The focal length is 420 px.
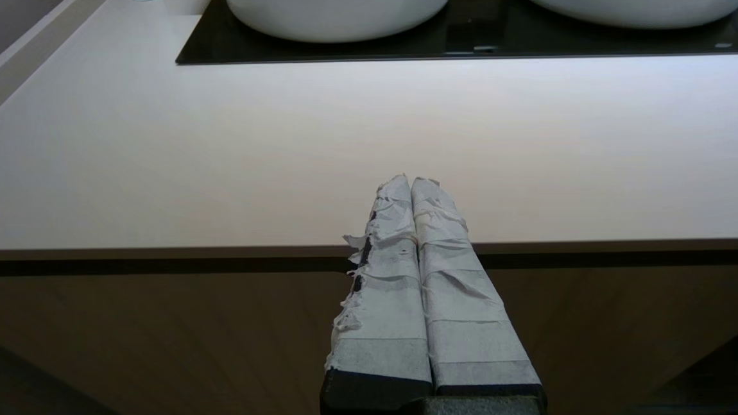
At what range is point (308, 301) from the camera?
1.171ft

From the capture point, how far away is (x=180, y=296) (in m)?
0.368

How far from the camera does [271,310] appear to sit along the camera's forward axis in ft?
1.227

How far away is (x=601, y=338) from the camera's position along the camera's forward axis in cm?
44.0

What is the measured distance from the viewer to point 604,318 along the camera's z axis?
0.408 metres

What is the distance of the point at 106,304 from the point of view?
381mm

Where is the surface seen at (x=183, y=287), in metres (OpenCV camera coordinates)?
(-0.158, 0.068, 0.355)

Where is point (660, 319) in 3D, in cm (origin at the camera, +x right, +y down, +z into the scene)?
(29.5, 11.3, 41.1)

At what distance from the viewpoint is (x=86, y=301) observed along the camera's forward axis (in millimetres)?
376

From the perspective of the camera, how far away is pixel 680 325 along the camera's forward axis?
0.420m

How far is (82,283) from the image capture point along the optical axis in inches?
14.09

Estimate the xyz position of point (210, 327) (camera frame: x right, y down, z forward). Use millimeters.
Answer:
(-155, 117, 405)
